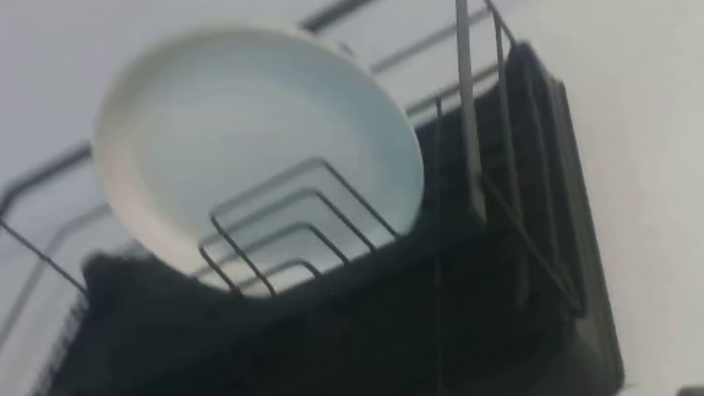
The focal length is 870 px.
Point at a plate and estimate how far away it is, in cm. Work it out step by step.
Position in the image: (252, 133)
Opposite edges: (116, 213), (388, 94)
Size in the image = sqrt((388 - 116)^2 + (213 - 94)^2) = 297 px
Physical size: about 17.4 cm
Distance = focal length * physical size / size in the image = 870 * 17.4 / 297 = 51.0 cm
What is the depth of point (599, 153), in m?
0.525
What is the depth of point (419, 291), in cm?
46.0
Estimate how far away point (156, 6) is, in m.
0.728
